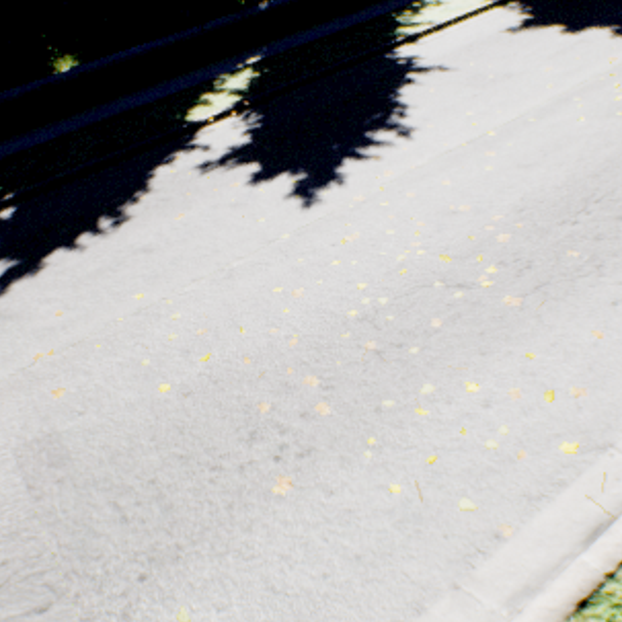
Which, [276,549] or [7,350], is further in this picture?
[7,350]

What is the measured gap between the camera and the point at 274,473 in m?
4.57

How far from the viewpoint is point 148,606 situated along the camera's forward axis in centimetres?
395

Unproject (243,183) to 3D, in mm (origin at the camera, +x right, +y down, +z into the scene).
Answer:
(-903, -1710, 8548)

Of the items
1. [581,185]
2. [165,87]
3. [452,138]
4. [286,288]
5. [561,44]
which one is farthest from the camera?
[165,87]

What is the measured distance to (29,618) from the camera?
403cm

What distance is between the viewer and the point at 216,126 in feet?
35.1

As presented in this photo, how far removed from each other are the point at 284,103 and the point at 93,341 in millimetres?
6327

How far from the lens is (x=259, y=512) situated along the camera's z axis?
171 inches

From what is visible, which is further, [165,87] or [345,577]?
[165,87]

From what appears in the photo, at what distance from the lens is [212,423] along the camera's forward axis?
505 cm

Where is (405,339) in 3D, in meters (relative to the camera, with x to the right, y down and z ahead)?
(0.76, 0.21, 5.42)

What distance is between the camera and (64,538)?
14.6 ft

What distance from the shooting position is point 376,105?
999cm

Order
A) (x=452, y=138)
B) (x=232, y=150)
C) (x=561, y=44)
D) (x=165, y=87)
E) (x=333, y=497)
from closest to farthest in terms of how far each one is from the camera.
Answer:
1. (x=333, y=497)
2. (x=452, y=138)
3. (x=232, y=150)
4. (x=561, y=44)
5. (x=165, y=87)

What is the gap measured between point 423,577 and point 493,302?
2548 mm

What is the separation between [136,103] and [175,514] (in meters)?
9.89

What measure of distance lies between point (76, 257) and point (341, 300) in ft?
11.7

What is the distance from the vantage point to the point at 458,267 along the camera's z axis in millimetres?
6088

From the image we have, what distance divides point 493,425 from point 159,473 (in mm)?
2356

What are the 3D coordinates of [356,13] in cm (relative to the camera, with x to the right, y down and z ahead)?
(106, -710, 1508)

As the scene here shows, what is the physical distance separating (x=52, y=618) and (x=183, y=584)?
0.80 metres
